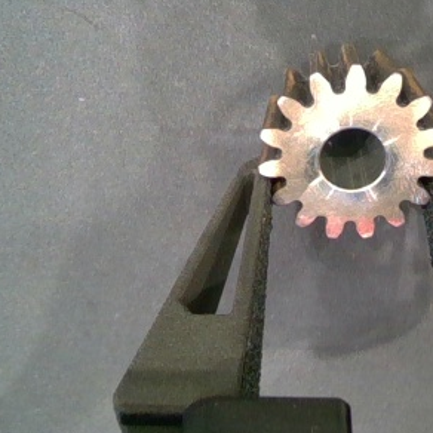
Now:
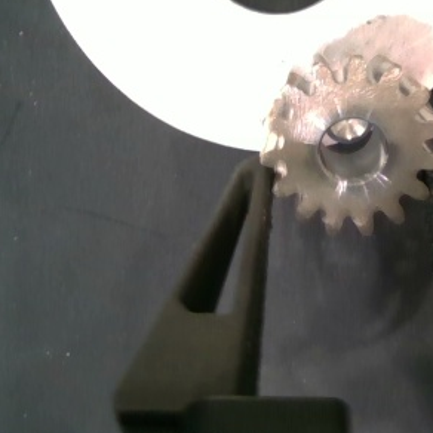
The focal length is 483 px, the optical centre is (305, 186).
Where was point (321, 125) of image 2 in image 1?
moved
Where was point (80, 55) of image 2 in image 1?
out of view
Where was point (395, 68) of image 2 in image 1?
moved
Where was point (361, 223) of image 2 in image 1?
moved
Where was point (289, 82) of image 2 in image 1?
moved
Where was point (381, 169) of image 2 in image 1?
moved
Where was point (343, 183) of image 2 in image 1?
moved
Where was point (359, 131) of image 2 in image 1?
moved
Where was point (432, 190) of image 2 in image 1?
on the gripper
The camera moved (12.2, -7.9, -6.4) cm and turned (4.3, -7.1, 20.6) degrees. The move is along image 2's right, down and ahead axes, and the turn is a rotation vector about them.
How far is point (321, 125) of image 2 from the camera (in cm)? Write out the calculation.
In image 1: it moved, so can't triangulate
Depth ≈ 11.3 cm
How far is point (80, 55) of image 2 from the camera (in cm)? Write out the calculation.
In image 1: out of view, so can't triangulate
Depth ≈ 15.5 cm
